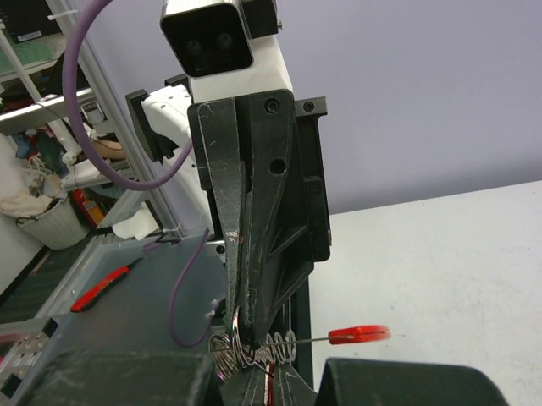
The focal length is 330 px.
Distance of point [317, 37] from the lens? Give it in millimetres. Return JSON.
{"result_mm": 604}
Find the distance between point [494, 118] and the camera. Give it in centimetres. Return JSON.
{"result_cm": 67.7}
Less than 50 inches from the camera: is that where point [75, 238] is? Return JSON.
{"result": false}
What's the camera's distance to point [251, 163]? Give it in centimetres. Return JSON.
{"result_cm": 15.8}
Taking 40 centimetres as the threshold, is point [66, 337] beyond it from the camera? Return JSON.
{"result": true}
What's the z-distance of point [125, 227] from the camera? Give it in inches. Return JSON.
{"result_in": 35.8}
